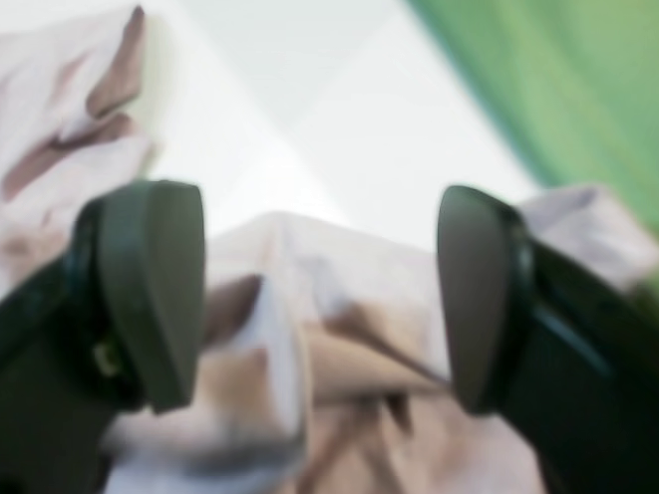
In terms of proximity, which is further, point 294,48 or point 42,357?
point 294,48

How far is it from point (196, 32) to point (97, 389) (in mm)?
284

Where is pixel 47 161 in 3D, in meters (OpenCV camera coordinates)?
(-0.151, -0.045, 0.289)

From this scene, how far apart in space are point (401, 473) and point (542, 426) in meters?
0.151

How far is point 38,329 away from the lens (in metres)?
0.074

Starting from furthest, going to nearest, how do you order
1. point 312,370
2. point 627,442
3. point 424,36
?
point 424,36 → point 312,370 → point 627,442

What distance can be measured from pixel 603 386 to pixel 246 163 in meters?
0.235

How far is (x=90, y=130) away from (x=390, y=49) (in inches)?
6.71

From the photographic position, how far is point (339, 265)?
0.817ft

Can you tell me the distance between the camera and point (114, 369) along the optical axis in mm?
88

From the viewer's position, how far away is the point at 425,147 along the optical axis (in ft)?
0.924

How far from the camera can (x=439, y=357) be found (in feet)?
0.771

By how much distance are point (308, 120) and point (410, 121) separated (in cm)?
5.3

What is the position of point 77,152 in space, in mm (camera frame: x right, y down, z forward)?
(-135, -50, 291)

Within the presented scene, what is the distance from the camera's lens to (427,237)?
260mm

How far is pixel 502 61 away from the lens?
0.986ft

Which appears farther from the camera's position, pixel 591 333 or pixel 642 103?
pixel 642 103

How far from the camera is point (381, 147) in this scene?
282mm

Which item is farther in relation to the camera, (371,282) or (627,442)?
(371,282)

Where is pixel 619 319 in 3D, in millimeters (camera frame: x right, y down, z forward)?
(39, 10, 74)

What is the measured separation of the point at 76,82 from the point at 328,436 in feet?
0.775

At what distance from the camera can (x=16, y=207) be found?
0.908ft

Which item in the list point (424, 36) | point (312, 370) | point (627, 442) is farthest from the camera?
point (424, 36)
